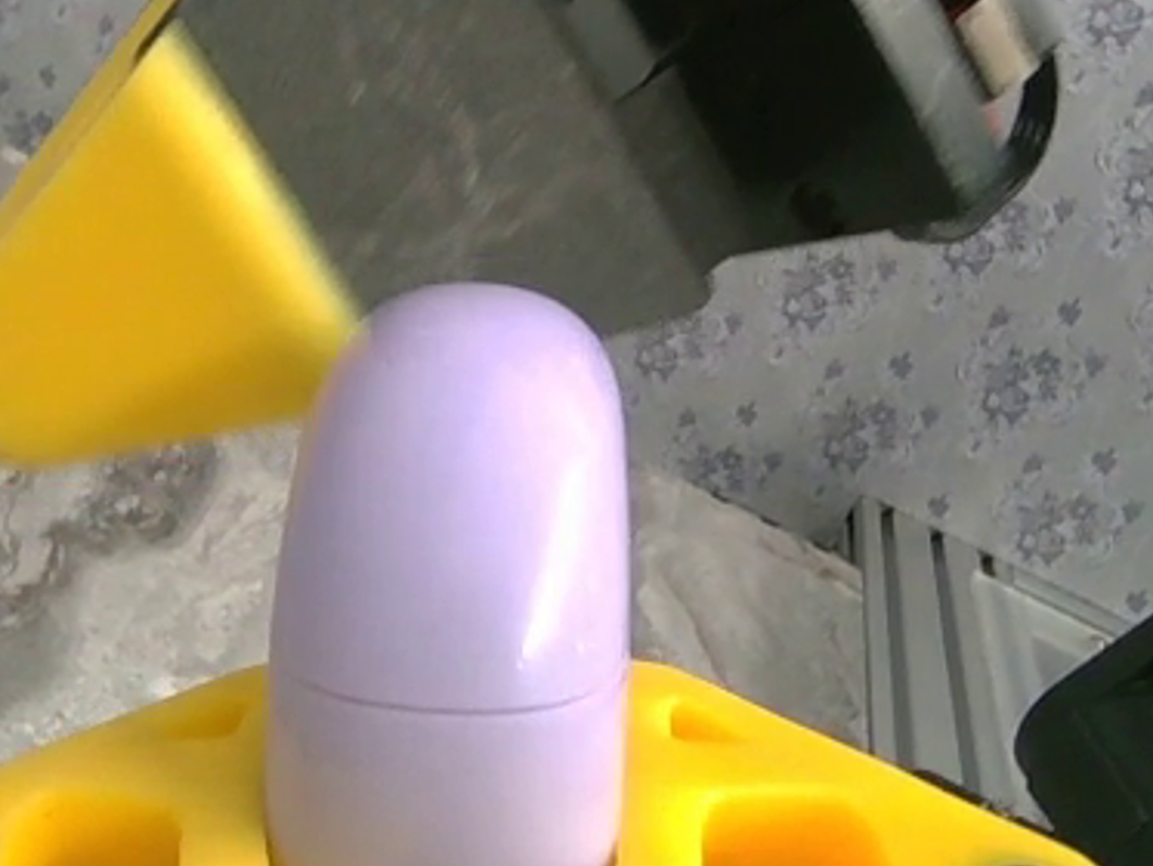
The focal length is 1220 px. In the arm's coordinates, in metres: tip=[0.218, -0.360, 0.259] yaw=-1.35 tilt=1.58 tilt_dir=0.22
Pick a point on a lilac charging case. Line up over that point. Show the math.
Lilac charging case: at (446, 626)
Where the gripper would land: (443, 743)
Offset right in the image: about -0.009 m
Offset up in the image: about -0.016 m (as if seen from straight overhead; perspective puts the point's pixel above the landing spot)
Image right, in the arm's axes = (cos(yaw), sin(yaw)) = (cos(-1.35), sin(-1.35)) = (0.219, -0.976)
Image up, in the arm's axes = (-sin(yaw), cos(yaw)) = (0.976, 0.219)
Move = offset right * image right + offset up * image up = -0.009 * (0.219, -0.976) + (-0.016) * (0.976, 0.219) = (-0.018, 0.005) m
New position = tip + move = (0.218, -0.360) + (-0.018, 0.005) = (0.200, -0.355) m
Distance to move = sqrt((-0.018)^2 + 0.005^2) = 0.019 m
Already lined up (within 0.02 m)? 0.019 < 0.02, so yes
